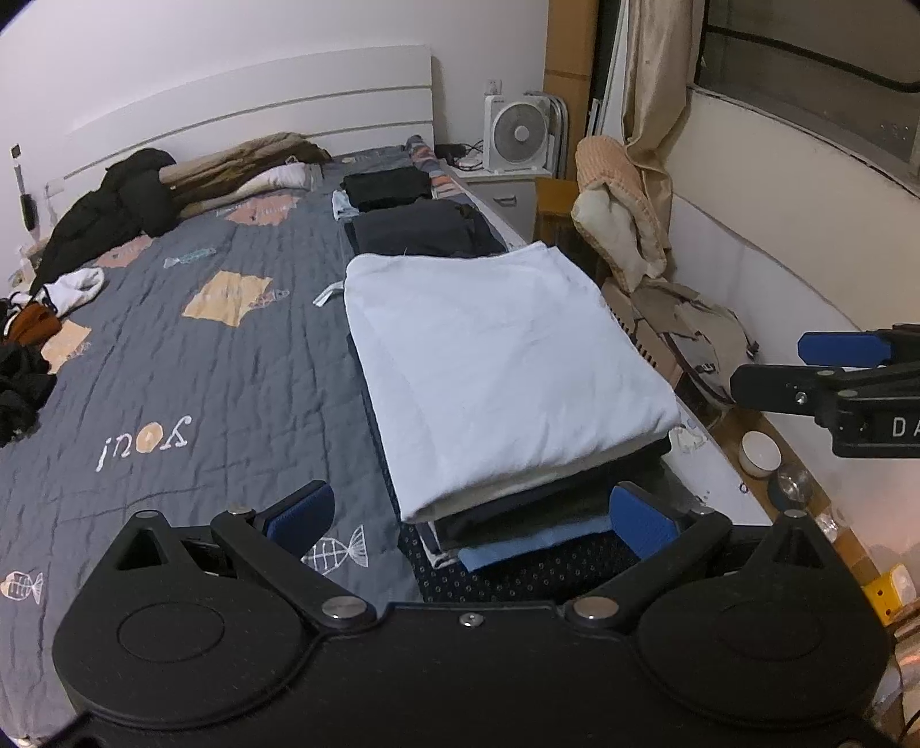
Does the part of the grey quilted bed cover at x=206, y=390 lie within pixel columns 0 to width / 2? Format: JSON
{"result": "yes"}

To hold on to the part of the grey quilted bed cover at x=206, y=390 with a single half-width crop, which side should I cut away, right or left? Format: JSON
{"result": "right"}

